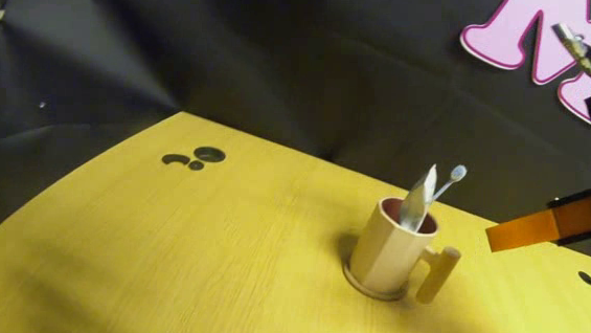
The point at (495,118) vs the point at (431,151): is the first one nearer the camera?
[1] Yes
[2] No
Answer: 1
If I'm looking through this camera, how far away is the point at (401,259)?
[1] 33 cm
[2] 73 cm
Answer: 1
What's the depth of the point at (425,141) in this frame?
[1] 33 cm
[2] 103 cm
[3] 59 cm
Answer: 3
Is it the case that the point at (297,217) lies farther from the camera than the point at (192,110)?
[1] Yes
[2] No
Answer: 2
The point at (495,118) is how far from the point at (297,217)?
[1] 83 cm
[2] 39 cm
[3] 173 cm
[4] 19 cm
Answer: 2
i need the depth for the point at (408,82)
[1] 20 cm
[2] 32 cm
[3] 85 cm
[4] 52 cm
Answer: 4
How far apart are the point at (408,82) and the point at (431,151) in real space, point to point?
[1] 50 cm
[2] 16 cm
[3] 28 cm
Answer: 2
